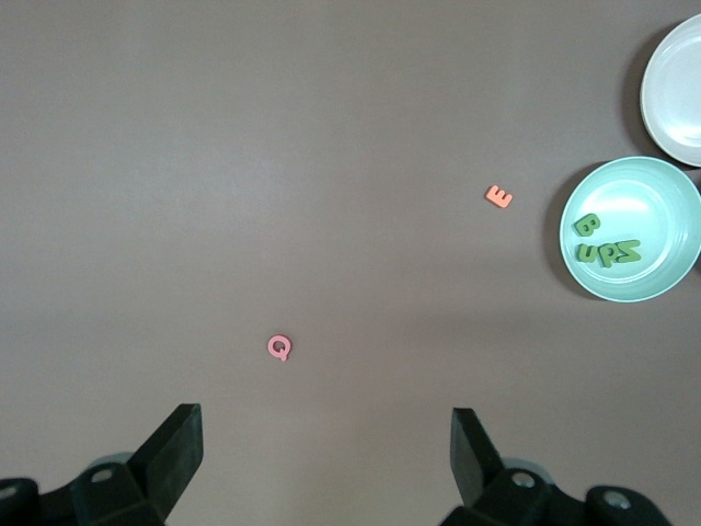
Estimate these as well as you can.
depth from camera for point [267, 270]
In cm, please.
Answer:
About 61.2 centimeters from the camera.
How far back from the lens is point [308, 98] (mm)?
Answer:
Somewhere near 582 millimeters.
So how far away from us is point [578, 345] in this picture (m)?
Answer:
About 0.623 meters from the camera.
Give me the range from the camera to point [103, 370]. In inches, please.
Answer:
24.9 inches, roughly.
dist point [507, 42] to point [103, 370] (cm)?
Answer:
Estimated: 74.6 centimeters.
